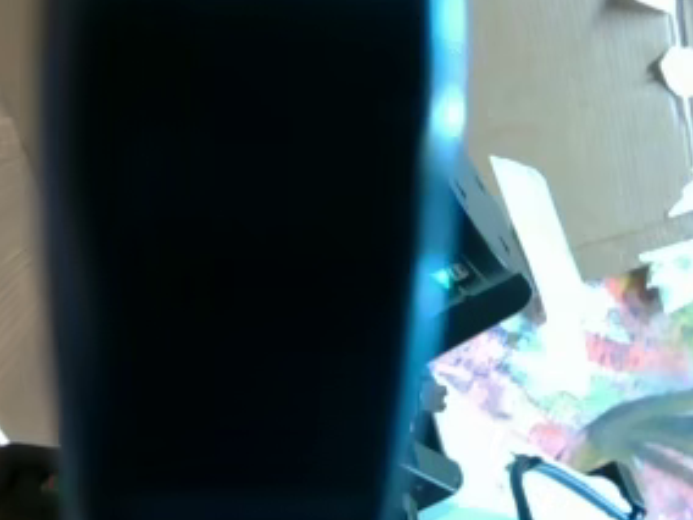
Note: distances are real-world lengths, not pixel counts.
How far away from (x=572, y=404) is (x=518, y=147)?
36.1cm

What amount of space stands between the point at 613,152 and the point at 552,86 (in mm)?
108

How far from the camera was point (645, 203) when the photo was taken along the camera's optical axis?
3.317 feet

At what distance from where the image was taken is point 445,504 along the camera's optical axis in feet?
1.01

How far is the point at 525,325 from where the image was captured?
41.75 inches

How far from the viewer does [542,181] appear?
3.270ft

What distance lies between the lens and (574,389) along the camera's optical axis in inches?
43.26

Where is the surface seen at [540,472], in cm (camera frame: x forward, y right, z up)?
(36.8, 8.6, -9.6)

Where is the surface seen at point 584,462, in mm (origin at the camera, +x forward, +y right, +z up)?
(1139, 323, -281)

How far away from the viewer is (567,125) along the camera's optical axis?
0.97m

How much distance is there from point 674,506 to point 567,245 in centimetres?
43.9

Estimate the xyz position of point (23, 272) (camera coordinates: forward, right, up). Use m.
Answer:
(0.821, -0.351, -0.012)

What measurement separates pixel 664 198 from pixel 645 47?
0.18 m

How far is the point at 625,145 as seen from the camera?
0.98m

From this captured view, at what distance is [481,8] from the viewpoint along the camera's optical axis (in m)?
0.93

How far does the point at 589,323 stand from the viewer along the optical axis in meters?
1.06
